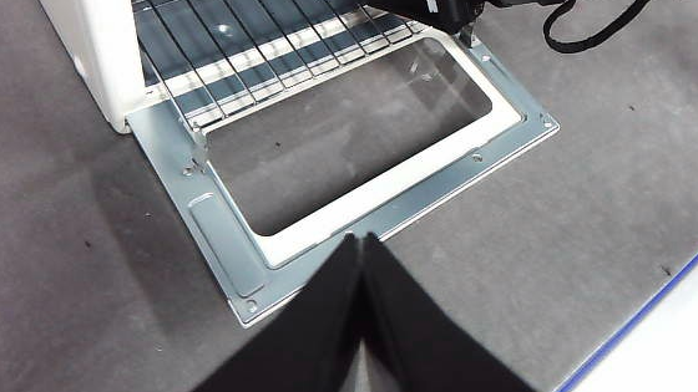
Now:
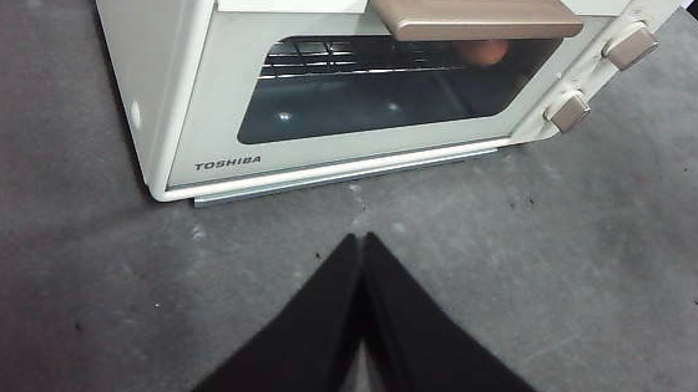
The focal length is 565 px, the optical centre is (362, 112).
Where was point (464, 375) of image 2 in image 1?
on the gripper
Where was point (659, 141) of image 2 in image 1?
out of view
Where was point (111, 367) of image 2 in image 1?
[122, 267]
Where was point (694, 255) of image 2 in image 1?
[631, 65]
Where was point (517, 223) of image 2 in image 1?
[457, 75]
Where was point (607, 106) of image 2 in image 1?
out of view
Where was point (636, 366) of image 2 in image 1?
[570, 173]
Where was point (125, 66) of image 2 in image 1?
[58, 24]
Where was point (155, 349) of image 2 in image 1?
[154, 246]
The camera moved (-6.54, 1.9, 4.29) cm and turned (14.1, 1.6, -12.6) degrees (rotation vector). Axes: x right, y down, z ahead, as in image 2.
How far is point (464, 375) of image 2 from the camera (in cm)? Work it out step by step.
Match in image 1: it moves with the camera, so can't triangulate
Depth: about 6.9 cm
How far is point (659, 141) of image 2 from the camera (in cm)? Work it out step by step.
Match in image 1: out of view, so can't triangulate
Depth: about 65.8 cm
